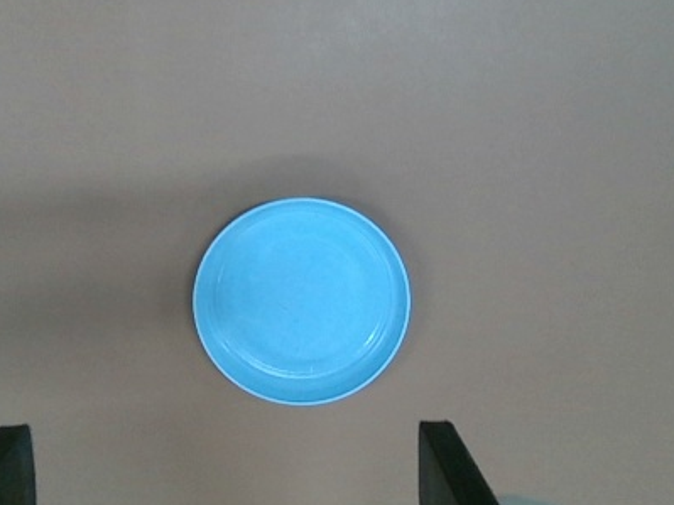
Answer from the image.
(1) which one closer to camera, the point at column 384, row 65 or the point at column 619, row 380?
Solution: The point at column 384, row 65 is nearer the lens.
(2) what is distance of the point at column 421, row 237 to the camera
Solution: The point at column 421, row 237 sits about 62.1 cm away.
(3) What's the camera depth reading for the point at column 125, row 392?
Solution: Estimated at 63.7 cm.
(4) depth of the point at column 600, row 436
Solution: Maybe 68.8 cm.
